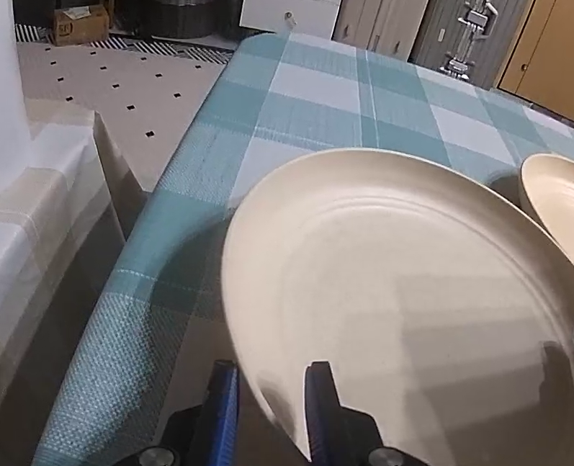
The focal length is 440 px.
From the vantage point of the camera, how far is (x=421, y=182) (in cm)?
25.9

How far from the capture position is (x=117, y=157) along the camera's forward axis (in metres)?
0.569

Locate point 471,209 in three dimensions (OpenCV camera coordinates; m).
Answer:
(0.116, -0.016, 0.260)

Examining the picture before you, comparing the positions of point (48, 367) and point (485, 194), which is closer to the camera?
point (485, 194)

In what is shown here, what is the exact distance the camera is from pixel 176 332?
0.662ft

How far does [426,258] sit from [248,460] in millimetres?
138

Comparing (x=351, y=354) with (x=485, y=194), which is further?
(x=485, y=194)

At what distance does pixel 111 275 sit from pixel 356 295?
125 millimetres

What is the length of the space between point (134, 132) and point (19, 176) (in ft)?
3.160

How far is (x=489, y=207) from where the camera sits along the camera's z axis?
0.850ft

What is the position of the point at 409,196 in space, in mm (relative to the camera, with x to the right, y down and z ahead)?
(73, -22, 258)

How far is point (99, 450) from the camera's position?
15.1 cm

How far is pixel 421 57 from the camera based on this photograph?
1850 millimetres

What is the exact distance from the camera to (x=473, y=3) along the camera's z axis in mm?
1615

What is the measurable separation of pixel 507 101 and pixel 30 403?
0.745 metres

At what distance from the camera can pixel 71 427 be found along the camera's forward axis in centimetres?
15.5

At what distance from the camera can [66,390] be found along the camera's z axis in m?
0.166

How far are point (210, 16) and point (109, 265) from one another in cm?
172.2

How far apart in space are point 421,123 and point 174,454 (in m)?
0.428

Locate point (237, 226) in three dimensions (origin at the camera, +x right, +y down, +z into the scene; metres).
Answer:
(-0.020, -0.003, 0.178)

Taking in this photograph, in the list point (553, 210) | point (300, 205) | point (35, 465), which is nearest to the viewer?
point (35, 465)

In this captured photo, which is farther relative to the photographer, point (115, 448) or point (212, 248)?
point (212, 248)

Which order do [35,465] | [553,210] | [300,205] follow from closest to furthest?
[35,465], [300,205], [553,210]
